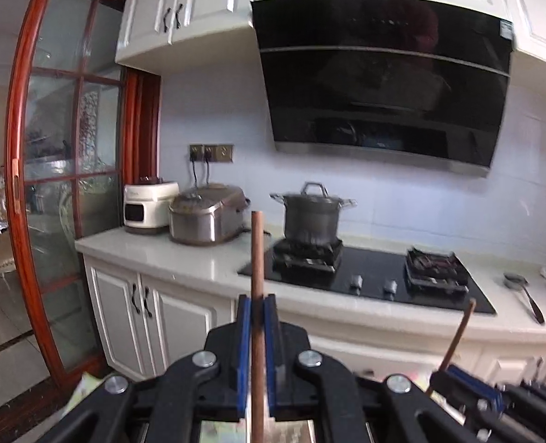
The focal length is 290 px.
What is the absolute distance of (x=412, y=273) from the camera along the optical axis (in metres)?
0.831

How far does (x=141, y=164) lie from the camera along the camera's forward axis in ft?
4.840

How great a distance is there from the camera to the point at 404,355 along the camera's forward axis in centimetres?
66.1

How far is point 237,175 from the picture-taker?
1.360 meters

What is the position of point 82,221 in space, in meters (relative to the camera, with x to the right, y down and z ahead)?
(-0.964, -0.010, 1.215)

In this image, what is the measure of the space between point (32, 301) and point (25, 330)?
1024 mm

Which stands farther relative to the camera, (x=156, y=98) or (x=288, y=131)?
(x=156, y=98)

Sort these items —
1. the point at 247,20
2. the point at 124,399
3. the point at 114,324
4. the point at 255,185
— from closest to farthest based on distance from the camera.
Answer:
the point at 124,399
the point at 247,20
the point at 114,324
the point at 255,185

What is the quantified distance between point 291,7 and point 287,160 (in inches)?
26.65

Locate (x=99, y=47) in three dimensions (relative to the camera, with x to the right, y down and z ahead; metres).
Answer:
(-0.876, -0.923, 1.071)

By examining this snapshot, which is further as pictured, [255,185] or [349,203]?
[255,185]

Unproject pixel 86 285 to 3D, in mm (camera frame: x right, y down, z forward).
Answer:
(-996, 337, 1268)

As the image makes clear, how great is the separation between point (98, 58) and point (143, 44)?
0.343 meters

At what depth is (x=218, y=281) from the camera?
2.586 ft

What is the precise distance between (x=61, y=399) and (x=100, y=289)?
76.3 centimetres

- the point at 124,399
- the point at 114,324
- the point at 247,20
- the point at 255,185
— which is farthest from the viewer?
the point at 255,185

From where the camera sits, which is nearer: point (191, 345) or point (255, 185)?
point (191, 345)

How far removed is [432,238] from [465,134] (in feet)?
1.567

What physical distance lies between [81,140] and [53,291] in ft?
2.489

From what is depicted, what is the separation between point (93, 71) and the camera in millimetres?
1087

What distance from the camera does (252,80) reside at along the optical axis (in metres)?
1.237

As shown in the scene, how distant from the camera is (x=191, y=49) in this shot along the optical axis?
1.033m

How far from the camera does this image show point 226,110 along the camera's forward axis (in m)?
1.314
